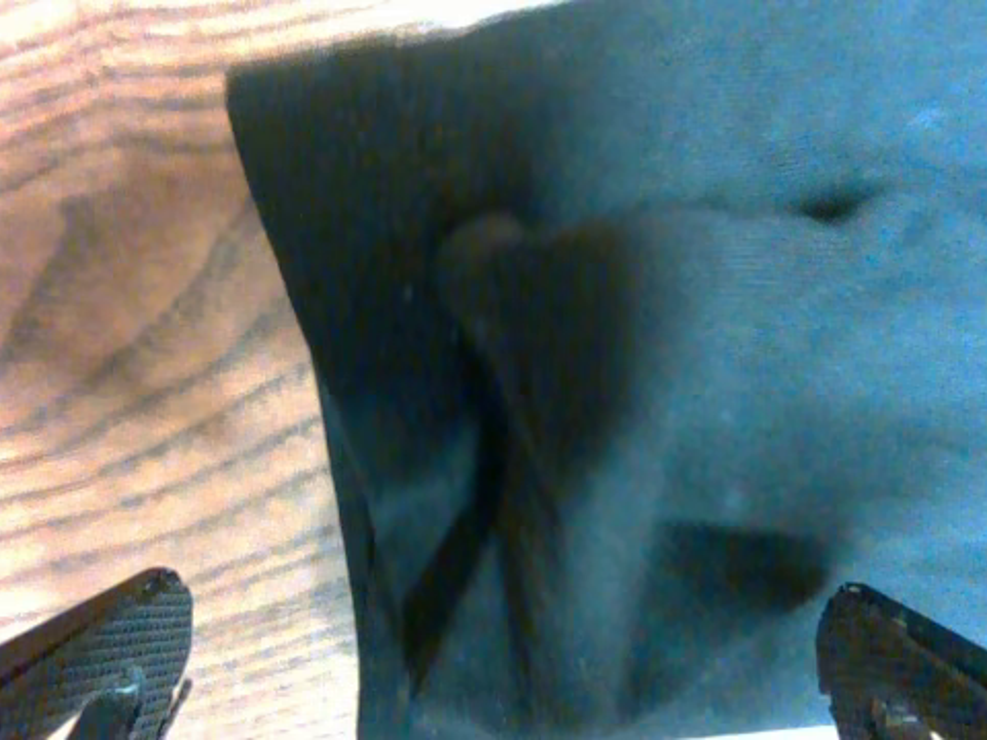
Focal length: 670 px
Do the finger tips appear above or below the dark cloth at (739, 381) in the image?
below
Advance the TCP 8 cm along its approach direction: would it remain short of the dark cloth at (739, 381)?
no
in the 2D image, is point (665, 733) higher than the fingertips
no
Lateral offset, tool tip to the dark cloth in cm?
right by 4.0 cm
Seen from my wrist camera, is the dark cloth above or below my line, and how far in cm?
up by 2.0 cm
